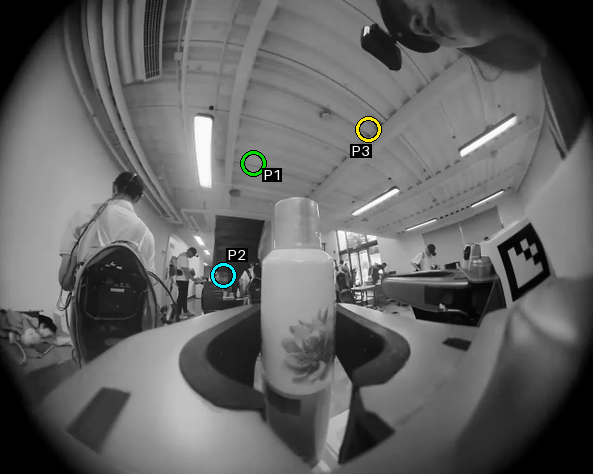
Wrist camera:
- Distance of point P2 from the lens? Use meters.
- about 4.03 metres
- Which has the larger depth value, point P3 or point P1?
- point P1
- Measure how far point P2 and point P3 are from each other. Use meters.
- about 5.00 metres
